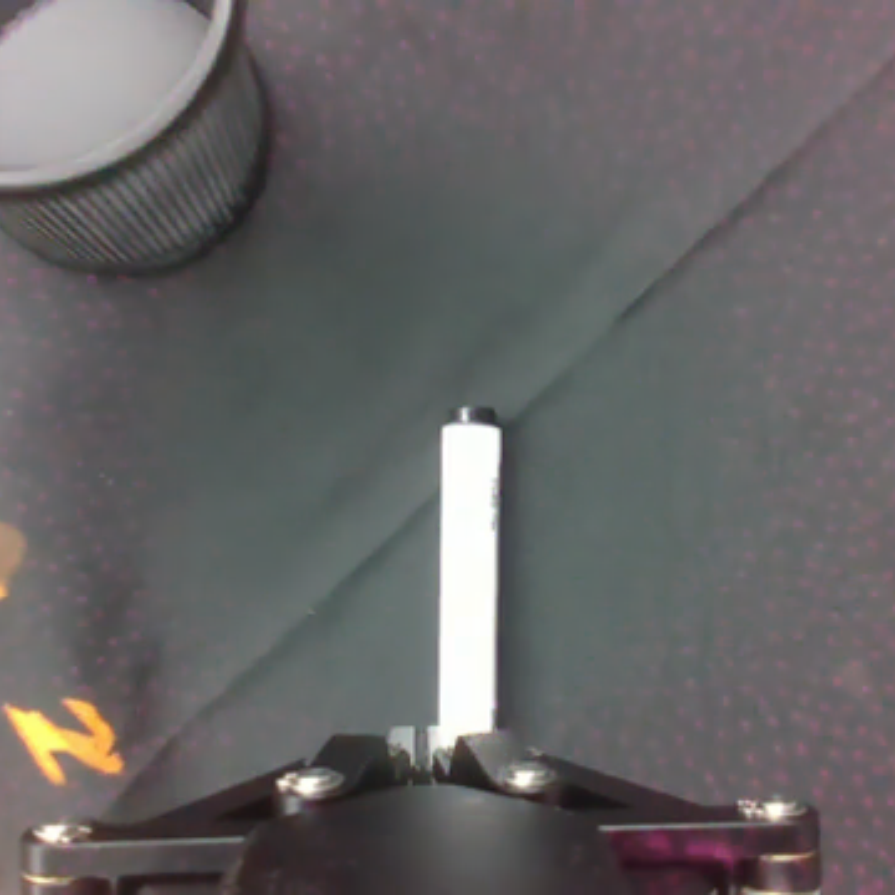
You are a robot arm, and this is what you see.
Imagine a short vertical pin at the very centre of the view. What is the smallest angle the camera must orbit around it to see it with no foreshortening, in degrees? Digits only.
84
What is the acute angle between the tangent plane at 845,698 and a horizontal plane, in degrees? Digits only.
0
